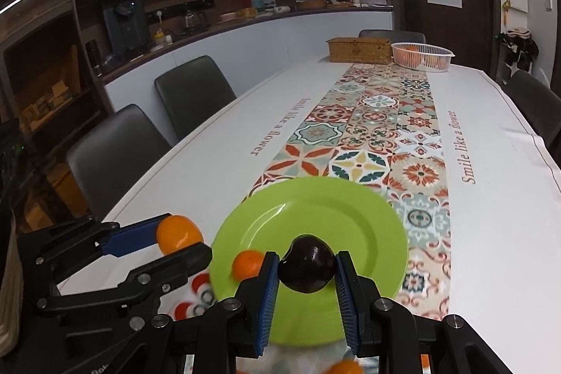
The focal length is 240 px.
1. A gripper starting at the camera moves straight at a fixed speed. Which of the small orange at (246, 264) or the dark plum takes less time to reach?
The dark plum
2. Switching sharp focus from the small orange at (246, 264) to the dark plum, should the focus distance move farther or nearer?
Nearer
